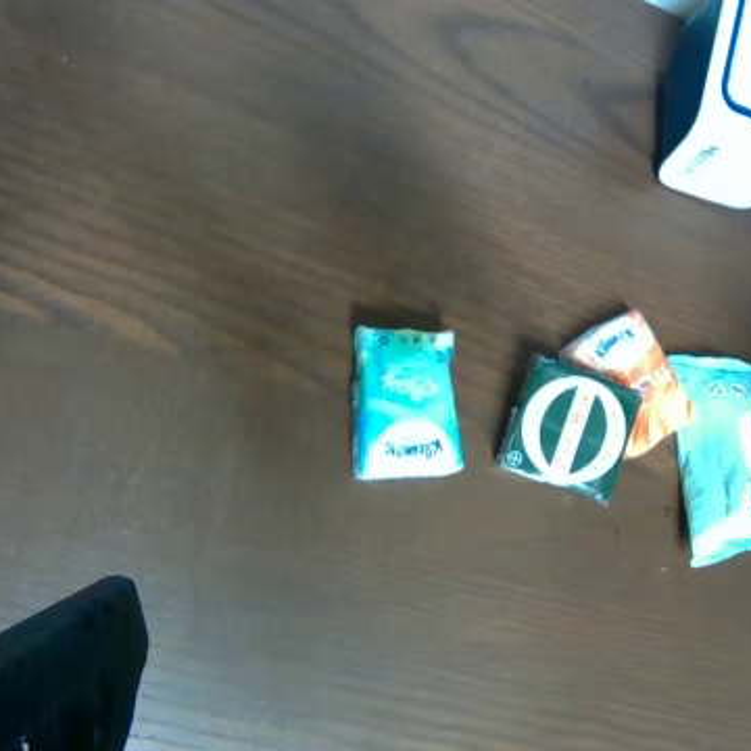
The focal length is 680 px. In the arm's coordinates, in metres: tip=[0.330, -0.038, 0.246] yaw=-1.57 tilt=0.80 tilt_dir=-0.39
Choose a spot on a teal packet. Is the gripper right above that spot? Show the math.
Teal packet: at (407, 428)
Going straight down, the gripper lands at: (268, 576)
Offset right in the picture ~ 0.056 m
Offset up in the picture ~ 0.070 m
Picture right, in the arm's axes = (cos(yaw), sin(yaw)) = (cos(-1.57), sin(-1.57)) = (0.001, -1.000)
Picture up, in the arm's axes = (-sin(yaw), cos(yaw)) = (1.000, 0.001)
Move = offset right * picture right + offset up * picture up = 0.056 * (0.001, -1.000) + 0.070 * (1.000, 0.001) = (0.070, -0.056) m
New position = tip + move = (0.330, -0.038) + (0.070, -0.056) = (0.400, -0.094) m
Length of the move = sqrt(0.070**2 + (-0.056)**2) = 0.090 m
Lined up (within 0.02 m)? 0.090 >= 0.02, so no
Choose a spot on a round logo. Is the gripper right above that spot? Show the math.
Round logo: at (593, 395)
Going straight down, the gripper lands at: (268, 576)
Offset right in the picture ~ 0.154 m
Offset up in the picture ~ 0.094 m
Picture right, in the arm's axes = (cos(yaw), sin(yaw)) = (cos(-1.57), sin(-1.57)) = (0.001, -1.000)
Picture up, in the arm's axes = (-sin(yaw), cos(yaw)) = (1.000, 0.001)
Move = offset right * picture right + offset up * picture up = 0.154 * (0.001, -1.000) + 0.094 * (1.000, 0.001) = (0.094, -0.154) m
New position = tip + move = (0.330, -0.038) + (0.094, -0.154) = (0.424, -0.192) m
Length of the move = sqrt(0.094**2 + (-0.154)**2) = 0.180 m
Lined up (within 0.02 m)? 0.180 >= 0.02, so no
